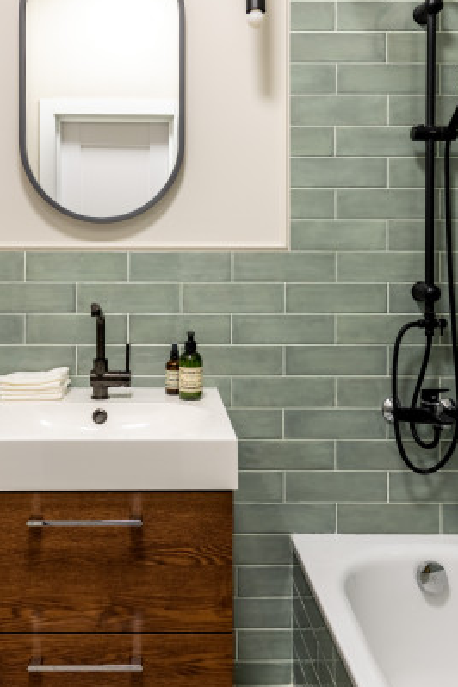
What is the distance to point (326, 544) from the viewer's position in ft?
6.97

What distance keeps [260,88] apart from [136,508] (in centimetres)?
114

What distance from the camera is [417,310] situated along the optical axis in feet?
6.91

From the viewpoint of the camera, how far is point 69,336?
2.13 m

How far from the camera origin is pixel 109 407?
6.44ft

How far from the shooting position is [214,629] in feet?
5.44

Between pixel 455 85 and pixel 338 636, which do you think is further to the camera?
pixel 455 85

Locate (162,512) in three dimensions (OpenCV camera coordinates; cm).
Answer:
(-13, 34, 165)

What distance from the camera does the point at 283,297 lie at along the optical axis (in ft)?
6.91

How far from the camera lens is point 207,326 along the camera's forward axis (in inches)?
83.4

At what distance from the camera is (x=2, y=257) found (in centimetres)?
211

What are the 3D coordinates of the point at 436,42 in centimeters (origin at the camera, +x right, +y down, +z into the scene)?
(56, -82, 198)

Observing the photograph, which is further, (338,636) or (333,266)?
(333,266)

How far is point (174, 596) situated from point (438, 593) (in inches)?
30.6

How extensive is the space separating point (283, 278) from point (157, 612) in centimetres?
89

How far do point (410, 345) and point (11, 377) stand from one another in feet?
3.45

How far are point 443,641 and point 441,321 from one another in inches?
32.0

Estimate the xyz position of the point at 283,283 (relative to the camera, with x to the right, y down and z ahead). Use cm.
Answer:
(15, -17, 210)

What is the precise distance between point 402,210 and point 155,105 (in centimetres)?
73

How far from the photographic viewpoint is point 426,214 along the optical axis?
2.00 meters

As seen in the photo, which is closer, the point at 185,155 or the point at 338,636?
the point at 338,636
